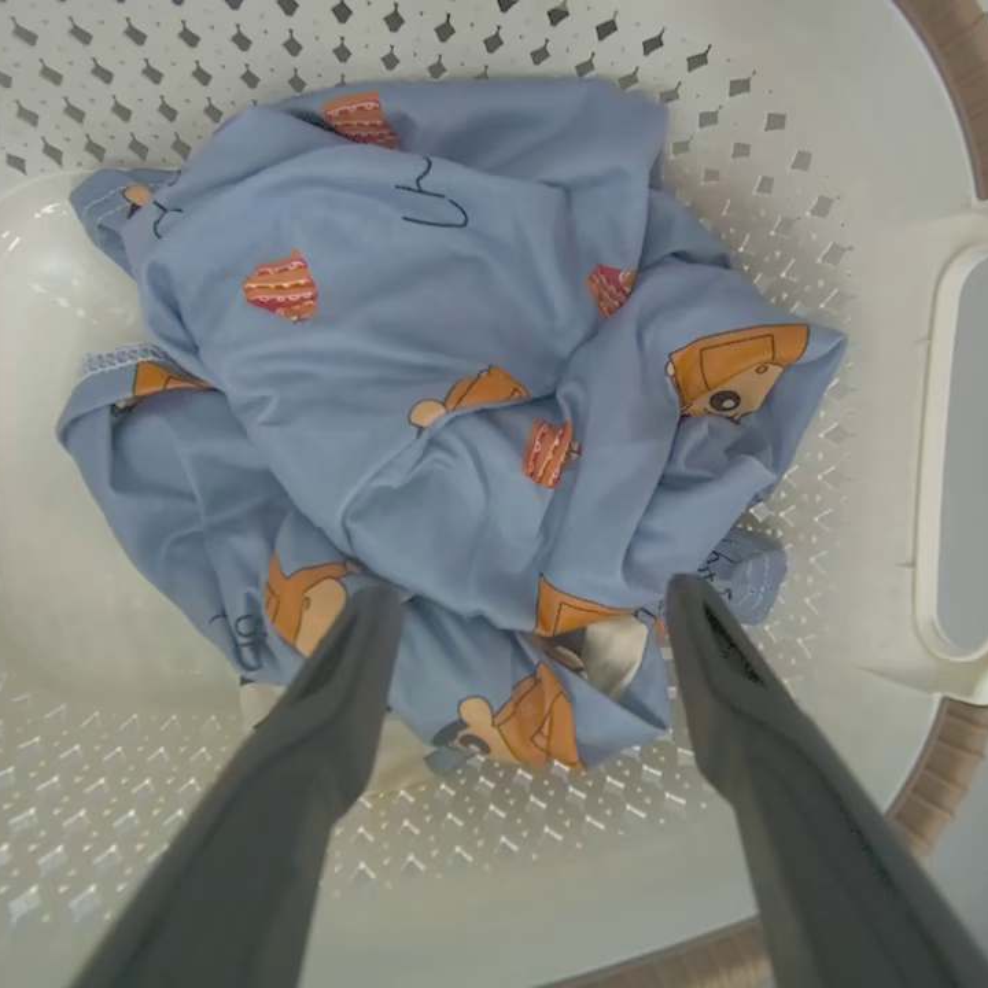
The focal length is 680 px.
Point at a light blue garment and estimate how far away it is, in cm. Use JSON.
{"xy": [435, 441], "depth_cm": 15.2}
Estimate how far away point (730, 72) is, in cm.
15.6
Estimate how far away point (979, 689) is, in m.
0.144
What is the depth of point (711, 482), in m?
0.162
